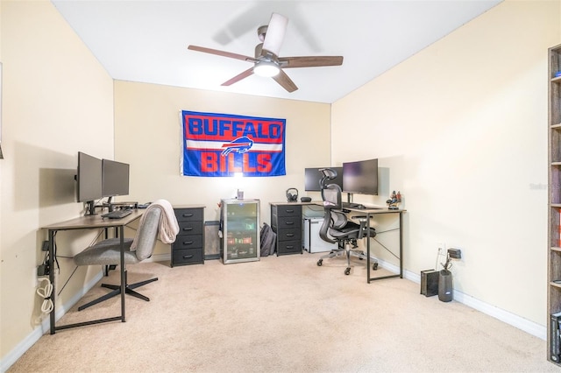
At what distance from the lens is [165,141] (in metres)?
4.01

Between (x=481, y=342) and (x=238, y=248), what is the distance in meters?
2.94

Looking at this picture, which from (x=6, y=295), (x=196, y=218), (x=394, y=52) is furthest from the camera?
(x=196, y=218)

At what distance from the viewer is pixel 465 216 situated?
2.47 metres

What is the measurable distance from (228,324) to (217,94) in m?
3.47

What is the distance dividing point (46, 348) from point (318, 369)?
1900 mm

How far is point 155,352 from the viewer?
5.75 feet

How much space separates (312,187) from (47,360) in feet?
12.2

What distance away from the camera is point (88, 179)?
7.58 ft

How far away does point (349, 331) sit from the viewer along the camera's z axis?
199cm

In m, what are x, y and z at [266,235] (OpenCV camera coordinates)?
(-0.22, 0.82, 4.21)

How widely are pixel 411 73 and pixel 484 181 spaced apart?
5.04ft

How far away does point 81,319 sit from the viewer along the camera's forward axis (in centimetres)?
219

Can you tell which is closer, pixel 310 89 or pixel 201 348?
pixel 201 348

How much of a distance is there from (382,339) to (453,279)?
1.22 m

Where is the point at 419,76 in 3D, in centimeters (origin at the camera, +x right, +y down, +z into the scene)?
(161, -128, 295)

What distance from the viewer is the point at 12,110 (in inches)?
66.7

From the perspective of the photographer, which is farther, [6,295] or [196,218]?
[196,218]

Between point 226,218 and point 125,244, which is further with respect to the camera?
point 226,218

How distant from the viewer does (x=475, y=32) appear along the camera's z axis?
2.36 meters

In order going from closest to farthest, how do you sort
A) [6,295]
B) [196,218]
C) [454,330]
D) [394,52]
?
1. [6,295]
2. [454,330]
3. [394,52]
4. [196,218]

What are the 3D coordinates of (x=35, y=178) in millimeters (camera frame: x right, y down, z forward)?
(-1834, -62, 1906)

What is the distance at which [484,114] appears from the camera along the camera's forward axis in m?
2.30
